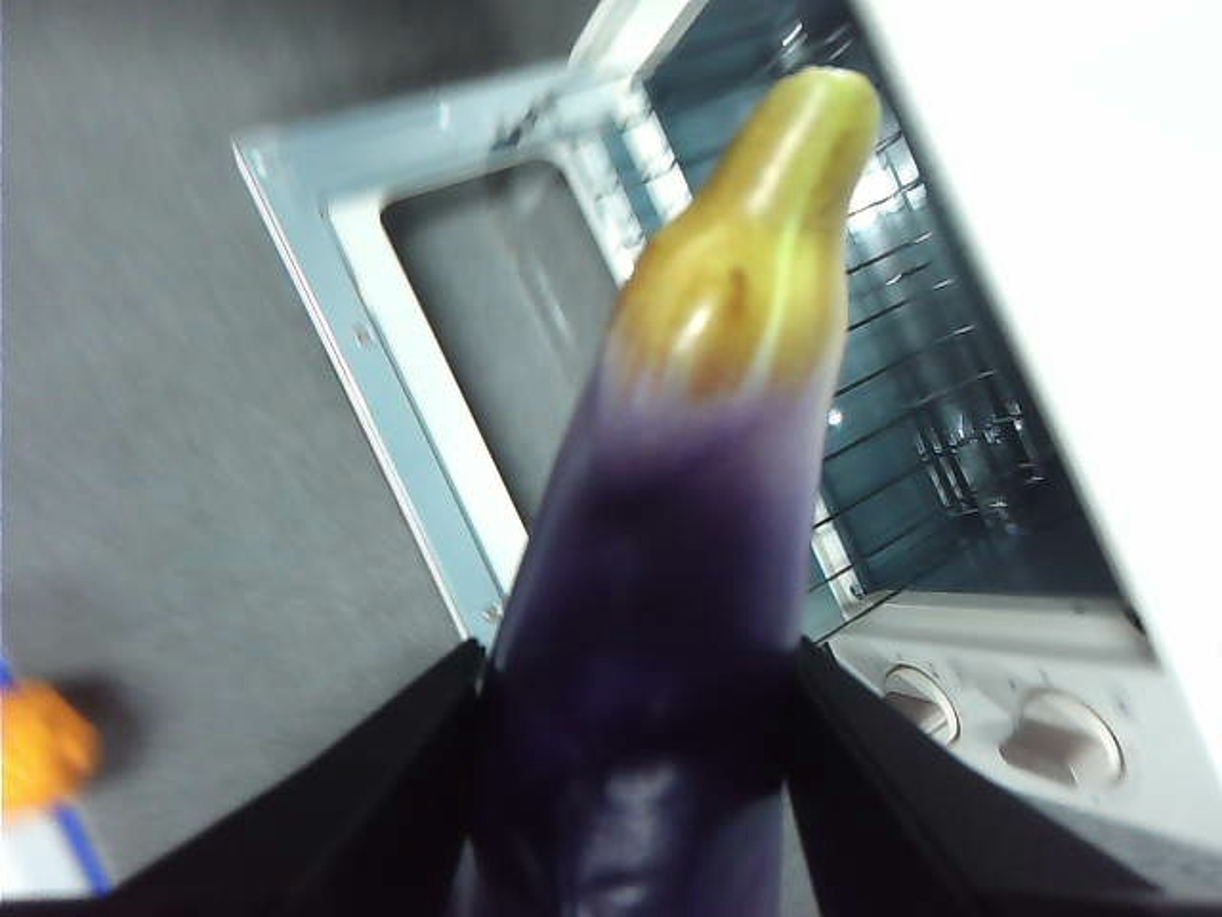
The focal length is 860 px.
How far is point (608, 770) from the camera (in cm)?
9.2
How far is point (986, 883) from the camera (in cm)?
6.6
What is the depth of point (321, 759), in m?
0.088
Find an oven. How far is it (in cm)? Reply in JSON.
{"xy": [1070, 230], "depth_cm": 25.1}
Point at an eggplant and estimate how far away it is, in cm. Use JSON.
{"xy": [671, 574], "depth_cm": 9.1}
